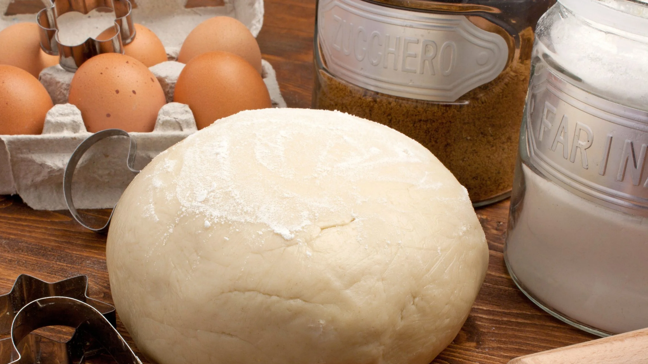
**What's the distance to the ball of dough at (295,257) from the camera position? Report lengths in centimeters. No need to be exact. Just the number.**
39

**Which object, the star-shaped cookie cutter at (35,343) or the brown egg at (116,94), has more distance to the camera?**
brown egg

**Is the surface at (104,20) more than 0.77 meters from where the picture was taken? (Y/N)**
N

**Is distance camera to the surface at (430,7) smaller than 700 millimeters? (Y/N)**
Y

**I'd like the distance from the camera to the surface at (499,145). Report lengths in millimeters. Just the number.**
532

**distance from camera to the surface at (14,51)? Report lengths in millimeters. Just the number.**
568

